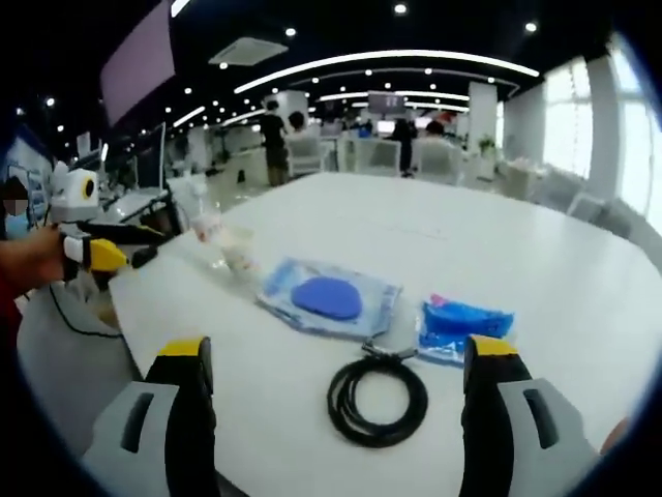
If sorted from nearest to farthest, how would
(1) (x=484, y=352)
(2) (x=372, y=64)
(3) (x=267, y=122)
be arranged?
(1) (x=484, y=352), (3) (x=267, y=122), (2) (x=372, y=64)

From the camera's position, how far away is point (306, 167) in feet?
9.663

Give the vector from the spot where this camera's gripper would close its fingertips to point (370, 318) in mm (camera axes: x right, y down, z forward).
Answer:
(38, 47, 164)

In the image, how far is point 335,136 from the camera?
3391 mm

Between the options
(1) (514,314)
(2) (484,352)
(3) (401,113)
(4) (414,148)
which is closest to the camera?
(2) (484,352)

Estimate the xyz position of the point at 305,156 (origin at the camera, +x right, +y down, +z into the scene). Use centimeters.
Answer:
(-41.6, -122.7, 287.8)

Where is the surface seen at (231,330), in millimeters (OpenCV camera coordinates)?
(-154, 127, 281)

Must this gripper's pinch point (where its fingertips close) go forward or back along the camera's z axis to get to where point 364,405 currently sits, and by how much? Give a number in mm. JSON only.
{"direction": "forward", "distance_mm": 58}

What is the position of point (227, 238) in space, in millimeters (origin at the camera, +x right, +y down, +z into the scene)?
(-200, -11, 370)

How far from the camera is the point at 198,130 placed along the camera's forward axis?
3.860 m

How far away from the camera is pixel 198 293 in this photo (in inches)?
13.85

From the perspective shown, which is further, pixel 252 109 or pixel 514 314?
pixel 252 109

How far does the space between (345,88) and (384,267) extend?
5.708 meters

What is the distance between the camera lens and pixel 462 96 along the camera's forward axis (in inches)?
152.23

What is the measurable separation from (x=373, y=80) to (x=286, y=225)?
5.644 m

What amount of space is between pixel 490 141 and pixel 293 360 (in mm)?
3604

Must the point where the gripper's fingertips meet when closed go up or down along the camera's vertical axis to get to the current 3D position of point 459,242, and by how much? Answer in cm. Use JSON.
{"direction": "up", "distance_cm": 6.0}

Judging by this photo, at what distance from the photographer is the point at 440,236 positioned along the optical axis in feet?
1.645

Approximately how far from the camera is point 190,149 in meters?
3.851

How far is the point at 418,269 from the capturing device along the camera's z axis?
392mm

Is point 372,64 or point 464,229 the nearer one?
point 464,229

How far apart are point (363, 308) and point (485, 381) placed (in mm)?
252

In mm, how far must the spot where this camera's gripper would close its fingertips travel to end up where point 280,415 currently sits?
151

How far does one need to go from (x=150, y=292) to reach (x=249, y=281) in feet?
0.823

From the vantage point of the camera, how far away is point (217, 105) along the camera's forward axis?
3956 millimetres

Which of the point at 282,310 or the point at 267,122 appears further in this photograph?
the point at 267,122

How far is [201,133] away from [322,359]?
5577 mm
